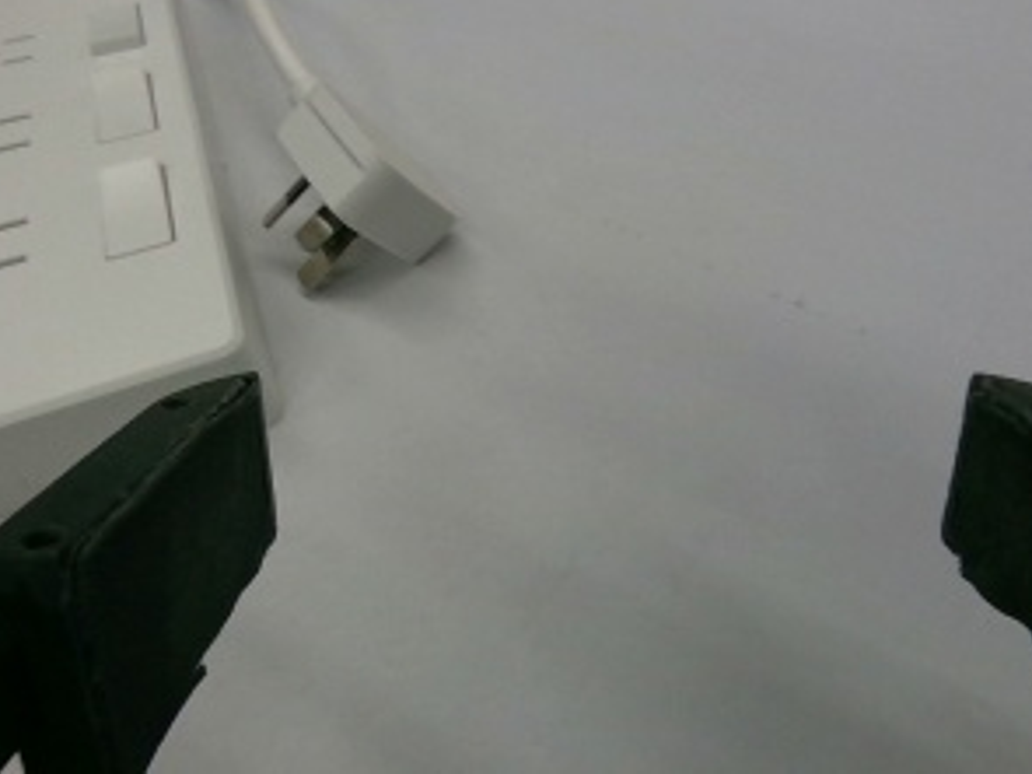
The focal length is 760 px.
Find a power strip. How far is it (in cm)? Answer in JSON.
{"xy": [22, 292], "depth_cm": 14.8}
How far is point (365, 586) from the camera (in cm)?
13.3
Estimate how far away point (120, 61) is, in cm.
20.3
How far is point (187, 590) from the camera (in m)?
0.071
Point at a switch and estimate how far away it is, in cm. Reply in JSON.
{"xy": [134, 183], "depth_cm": 16.8}
